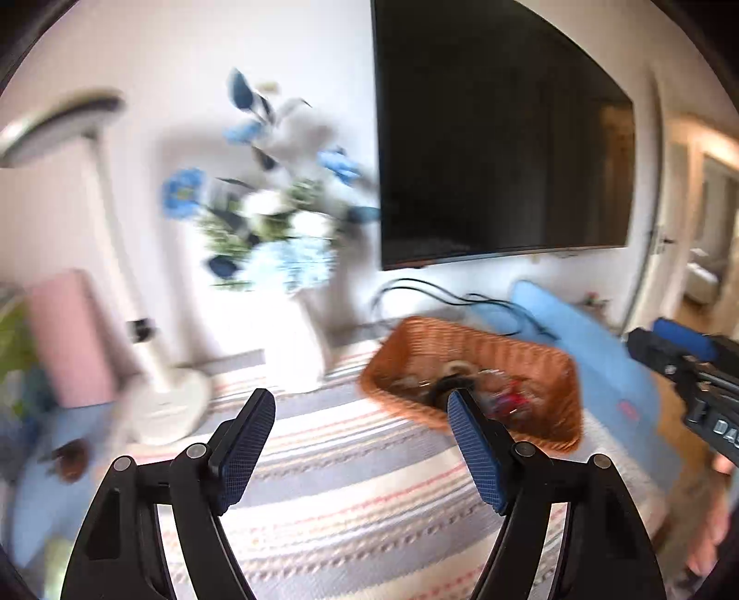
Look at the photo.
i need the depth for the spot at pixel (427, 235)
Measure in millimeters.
400 mm.
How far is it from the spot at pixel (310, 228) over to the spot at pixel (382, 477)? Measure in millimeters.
305 mm.
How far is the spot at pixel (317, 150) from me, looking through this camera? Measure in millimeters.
382 mm.
